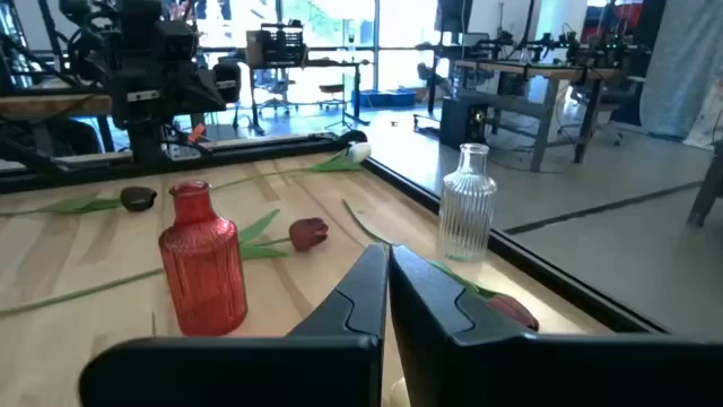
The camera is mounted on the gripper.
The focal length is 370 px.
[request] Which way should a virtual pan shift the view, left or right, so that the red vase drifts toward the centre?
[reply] left
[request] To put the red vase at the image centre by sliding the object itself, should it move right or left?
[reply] right
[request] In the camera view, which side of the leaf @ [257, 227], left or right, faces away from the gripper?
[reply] left
